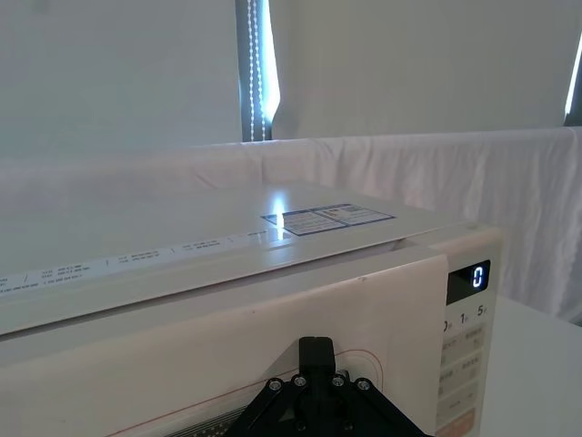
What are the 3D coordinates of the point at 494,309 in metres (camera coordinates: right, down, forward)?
(0.153, 0.069, 0.273)

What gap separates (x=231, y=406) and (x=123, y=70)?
61.4 centimetres

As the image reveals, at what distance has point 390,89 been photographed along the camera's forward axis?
0.91m

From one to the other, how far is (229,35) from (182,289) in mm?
639

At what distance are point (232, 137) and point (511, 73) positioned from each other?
3.254 feet

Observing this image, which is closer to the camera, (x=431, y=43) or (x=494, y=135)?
(x=494, y=135)

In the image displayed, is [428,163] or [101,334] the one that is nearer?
[101,334]

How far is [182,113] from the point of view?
2.202ft

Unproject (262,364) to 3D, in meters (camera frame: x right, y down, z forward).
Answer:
(-0.015, 0.069, 0.170)

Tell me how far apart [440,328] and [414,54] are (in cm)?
88.4

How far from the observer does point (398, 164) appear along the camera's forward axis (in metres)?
0.65

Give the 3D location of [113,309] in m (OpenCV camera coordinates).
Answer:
(-0.083, 0.042, 0.164)

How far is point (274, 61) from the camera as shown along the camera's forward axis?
725mm

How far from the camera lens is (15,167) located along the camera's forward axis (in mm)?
375

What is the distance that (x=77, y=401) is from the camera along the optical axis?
14.5cm

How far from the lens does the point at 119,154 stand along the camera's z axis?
424mm

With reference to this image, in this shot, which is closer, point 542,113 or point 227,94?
point 227,94

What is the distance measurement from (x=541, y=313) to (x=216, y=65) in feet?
2.42

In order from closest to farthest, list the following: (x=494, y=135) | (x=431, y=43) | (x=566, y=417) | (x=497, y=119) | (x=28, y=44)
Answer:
(x=566, y=417), (x=28, y=44), (x=494, y=135), (x=431, y=43), (x=497, y=119)

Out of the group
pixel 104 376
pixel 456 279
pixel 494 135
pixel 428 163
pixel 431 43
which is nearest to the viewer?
pixel 104 376

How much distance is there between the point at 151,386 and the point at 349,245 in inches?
5.13

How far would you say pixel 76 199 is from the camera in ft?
1.31

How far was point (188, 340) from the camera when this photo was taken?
0.16 meters
